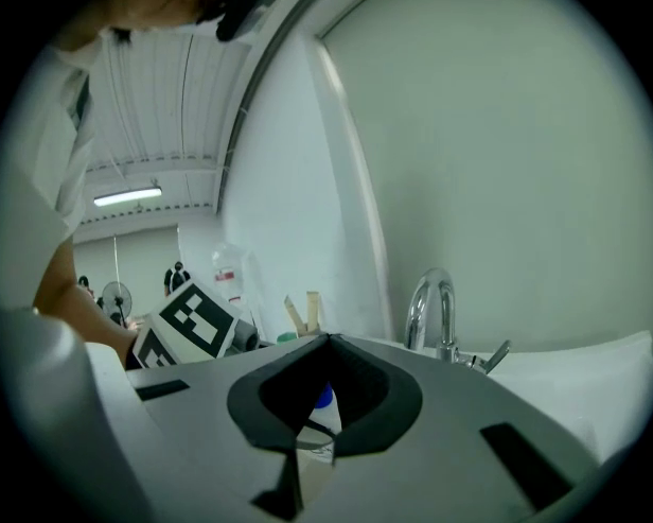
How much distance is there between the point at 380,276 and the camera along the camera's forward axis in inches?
21.63

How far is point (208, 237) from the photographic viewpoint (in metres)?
2.979

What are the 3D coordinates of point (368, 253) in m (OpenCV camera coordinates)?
(0.140, -0.028, 0.522)

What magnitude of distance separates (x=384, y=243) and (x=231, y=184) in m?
2.159

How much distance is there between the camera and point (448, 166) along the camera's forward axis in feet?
1.085

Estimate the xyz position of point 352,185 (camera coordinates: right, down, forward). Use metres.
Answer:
(0.087, -0.257, 0.502)

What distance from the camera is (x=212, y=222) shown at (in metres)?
3.055

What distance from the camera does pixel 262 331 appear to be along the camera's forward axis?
1.397 m

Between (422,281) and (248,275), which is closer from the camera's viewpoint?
(422,281)

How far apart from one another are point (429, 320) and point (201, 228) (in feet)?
13.113

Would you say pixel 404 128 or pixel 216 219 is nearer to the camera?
pixel 404 128

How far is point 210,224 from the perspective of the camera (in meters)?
3.029

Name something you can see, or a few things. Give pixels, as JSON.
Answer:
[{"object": "bottle", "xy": [323, 406]}]

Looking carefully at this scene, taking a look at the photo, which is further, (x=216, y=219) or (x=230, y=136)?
(x=216, y=219)

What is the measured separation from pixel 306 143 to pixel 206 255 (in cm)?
343.6

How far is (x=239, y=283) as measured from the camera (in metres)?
1.316

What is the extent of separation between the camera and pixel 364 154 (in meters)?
0.532

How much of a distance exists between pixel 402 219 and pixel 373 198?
13.3 cm
